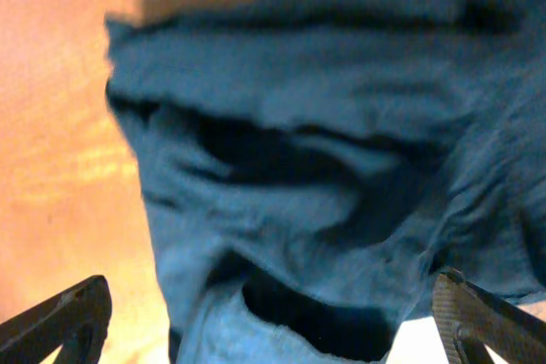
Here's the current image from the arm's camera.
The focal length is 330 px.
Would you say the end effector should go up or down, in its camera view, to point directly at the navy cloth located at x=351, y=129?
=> up
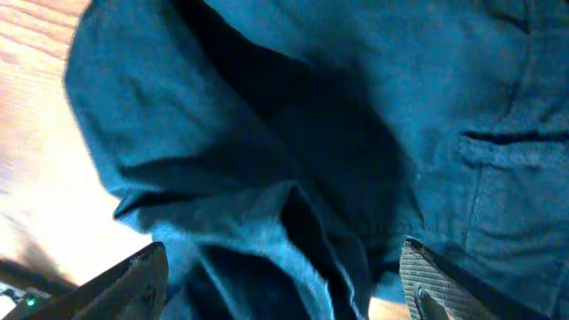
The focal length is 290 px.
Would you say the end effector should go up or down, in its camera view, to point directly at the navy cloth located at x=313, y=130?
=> up
